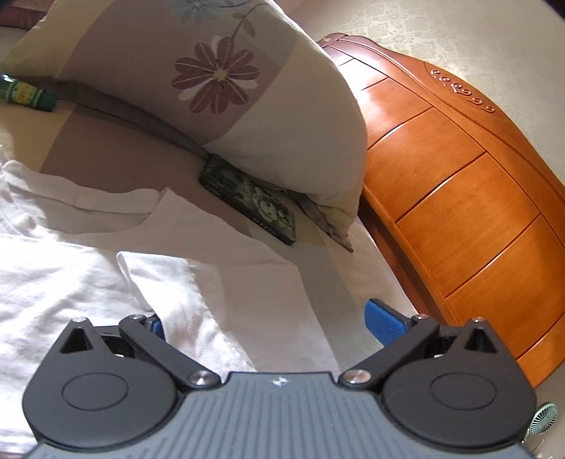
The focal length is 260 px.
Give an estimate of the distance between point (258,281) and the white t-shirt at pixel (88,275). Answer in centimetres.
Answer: My estimate is 15.9 centimetres.
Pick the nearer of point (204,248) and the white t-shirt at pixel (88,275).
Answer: Should be the white t-shirt at pixel (88,275).
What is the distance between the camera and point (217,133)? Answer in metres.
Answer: 0.319 metres or so.
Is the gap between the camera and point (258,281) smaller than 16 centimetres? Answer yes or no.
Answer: no
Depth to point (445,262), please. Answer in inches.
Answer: I'd say 23.3 inches.
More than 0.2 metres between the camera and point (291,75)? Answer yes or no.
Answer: yes
